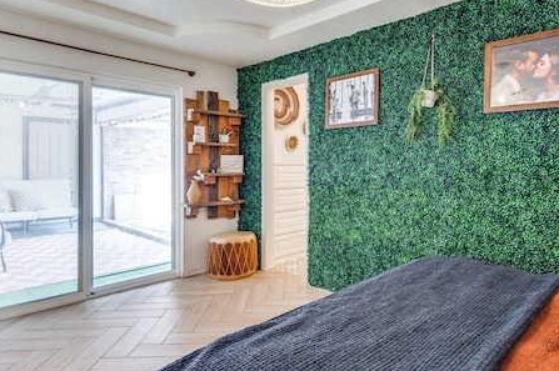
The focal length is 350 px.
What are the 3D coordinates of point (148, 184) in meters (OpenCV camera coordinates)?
(-1.39, -0.02, 3.89)

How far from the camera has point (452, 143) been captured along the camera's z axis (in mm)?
2399

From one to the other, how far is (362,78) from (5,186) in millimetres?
3113

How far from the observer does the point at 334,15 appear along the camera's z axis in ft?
8.94

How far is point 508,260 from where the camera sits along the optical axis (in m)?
2.16

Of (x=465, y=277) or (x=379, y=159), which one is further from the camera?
(x=379, y=159)

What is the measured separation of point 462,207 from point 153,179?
3.10 meters

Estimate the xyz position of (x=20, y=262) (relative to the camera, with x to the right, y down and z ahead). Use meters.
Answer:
(-2.15, 0.64, 3.17)

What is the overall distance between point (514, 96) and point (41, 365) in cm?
342

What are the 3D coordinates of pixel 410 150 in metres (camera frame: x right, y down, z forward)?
(1.06, -0.28, 2.67)

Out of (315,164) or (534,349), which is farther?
(315,164)

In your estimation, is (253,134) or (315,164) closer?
(315,164)

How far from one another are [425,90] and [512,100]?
1.85 feet

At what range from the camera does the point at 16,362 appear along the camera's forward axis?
2.39m

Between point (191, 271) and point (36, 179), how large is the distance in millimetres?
1753

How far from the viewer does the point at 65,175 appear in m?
3.33

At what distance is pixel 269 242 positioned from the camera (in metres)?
4.19

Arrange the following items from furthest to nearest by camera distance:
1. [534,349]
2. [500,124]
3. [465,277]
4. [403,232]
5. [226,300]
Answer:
1. [226,300]
2. [403,232]
3. [500,124]
4. [465,277]
5. [534,349]

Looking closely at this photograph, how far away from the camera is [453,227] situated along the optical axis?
2.42 meters

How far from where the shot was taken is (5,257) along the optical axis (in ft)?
10.2

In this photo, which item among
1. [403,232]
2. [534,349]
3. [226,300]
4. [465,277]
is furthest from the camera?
[226,300]

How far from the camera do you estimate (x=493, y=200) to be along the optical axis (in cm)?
221

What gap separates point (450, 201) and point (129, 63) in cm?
326
